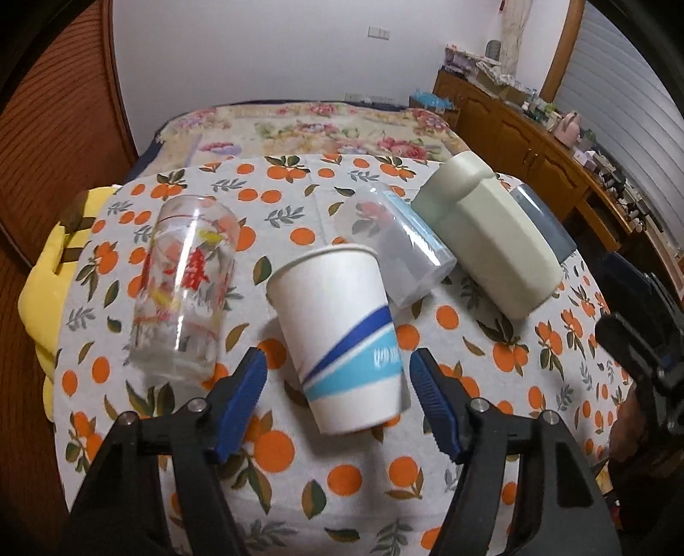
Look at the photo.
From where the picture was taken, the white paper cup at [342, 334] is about 0.116 metres away.
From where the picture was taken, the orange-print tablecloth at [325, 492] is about 0.119 metres away.
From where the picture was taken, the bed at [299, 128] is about 0.882 metres away.
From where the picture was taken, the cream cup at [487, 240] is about 0.174 metres away.
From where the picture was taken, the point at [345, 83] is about 1.610 metres away.
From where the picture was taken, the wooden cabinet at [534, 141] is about 1.029 metres away.
